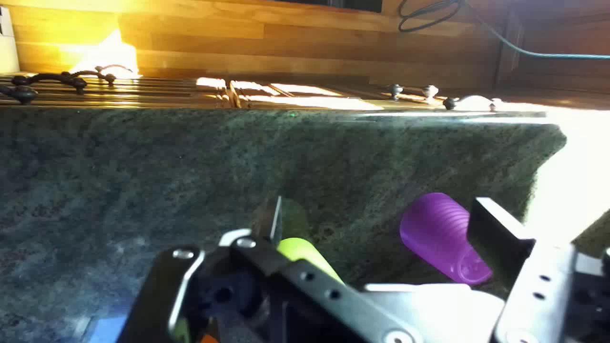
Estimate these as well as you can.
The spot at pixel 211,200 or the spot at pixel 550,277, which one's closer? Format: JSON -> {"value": "spot at pixel 550,277"}
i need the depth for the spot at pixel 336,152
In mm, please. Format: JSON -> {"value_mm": 351}
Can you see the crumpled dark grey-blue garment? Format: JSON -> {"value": false}
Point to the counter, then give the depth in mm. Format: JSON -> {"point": [167, 181], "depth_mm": 322}
